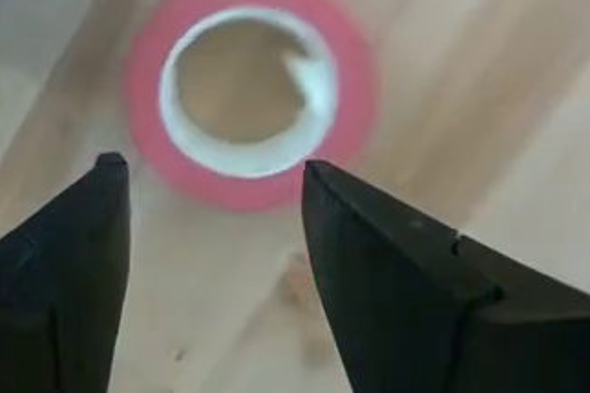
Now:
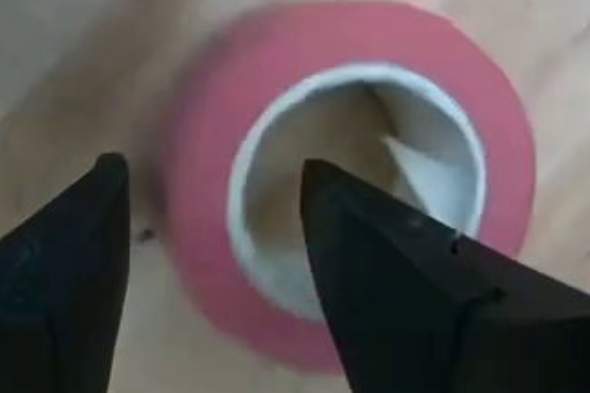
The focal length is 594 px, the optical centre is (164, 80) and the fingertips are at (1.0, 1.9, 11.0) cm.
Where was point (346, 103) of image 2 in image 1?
[245, 35]
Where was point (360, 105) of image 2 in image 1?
[255, 35]
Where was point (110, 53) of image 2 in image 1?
[98, 38]
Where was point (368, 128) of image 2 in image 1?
[263, 49]
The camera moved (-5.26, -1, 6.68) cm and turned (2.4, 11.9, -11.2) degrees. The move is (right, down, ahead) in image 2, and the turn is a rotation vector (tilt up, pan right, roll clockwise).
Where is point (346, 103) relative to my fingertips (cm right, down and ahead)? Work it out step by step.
Match in image 1: (245, 35)
Lens distortion: small
Without the rotation = (245, 35) rotated by (-2.4, -11.9, 11.2) degrees = (126, 65)
Parallax in x = 126 − 346 = -220 px
Pixels from centre = 126 − 164 = -38 px
Depth = (focal length × move right − pixels from centre × move ahead) / parallax = (594 × (-5.26) − (-38) × 6.68) / (-220) = (-3124.44 − (-253.84)) / (-220) = -2870.6 / (-220) = 13.0 cm
Right of the camera = (x − centre x) × depth / focal length = (346 − 164) × 13.0 / 594 = 4.0 cm
Down from the camera = (y − centre y) × depth / focal length = (103 − 80) × 13.0 / 594 = 0.5 cm
From the fingertips = (right, down, depth) − fingertips = (4.0, 0.5, 13.0) − (1.0, 1.9, 11.0) = (3.0, -1.4, 2.0) cm
Is that point where the fingertips would close? no
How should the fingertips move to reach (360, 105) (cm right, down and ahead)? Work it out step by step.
Match in image 1: (255, 35)
Lens distortion: small
Without the rotation = (255, 35) rotated by (-2.4, -11.9, 11.2) degrees = (136, 67)
Parallax in x = 136 − 360 = -224 px
Pixels from centre = 136 − 164 = -28 px
Depth = (focal length × move right − pixels from centre × move ahead) / parallax = (594 × (-5.26) − (-28) × 6.68) / (-224) = (-3124.44 − (-187.04)) / (-224) = -2937.4 / (-224) = 13.1 cm
Right of the camera = (x − centre x) × depth / focal length = (360 − 164) × 13.1 / 594 = 4.3 cm
Down from the camera = (y − centre y) × depth / focal length = (105 − 80) × 13.1 / 594 = 0.6 cm
From the fingertips = (right, down, depth) − fingertips = (4.3, 0.6, 13.1) − (1.0, 1.9, 11.0) = (3.3, -1.3, 2.1) cm
Is that point where the fingertips would close? no
